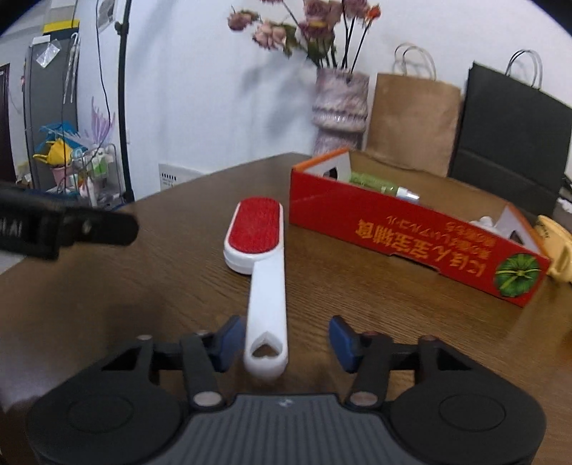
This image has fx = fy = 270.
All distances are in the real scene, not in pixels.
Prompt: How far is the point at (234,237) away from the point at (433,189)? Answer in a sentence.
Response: The segment joining the point at (234,237) and the point at (433,189) has a length of 372 mm.

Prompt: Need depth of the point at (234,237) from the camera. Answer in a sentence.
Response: From the look of it, the point at (234,237) is 242 mm from the camera.

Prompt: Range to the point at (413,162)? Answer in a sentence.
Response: From where the picture was taken, the point at (413,162) is about 506 mm away.

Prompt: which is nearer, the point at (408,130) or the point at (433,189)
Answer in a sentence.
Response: Looking at the point at (408,130) and the point at (433,189), what sits nearer the lens is the point at (433,189).

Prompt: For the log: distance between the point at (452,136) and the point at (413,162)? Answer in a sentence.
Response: Going straight from the point at (452,136) to the point at (413,162) covers 111 mm.

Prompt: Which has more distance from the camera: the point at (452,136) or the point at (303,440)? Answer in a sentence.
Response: Ranking the point at (303,440) and the point at (452,136) by depth, the farther comes out as the point at (452,136).

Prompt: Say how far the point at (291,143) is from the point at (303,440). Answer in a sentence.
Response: As the crow flies, the point at (291,143) to the point at (303,440) is 797 mm.

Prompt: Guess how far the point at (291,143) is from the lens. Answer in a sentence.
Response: The photo places the point at (291,143) at a depth of 744 mm.

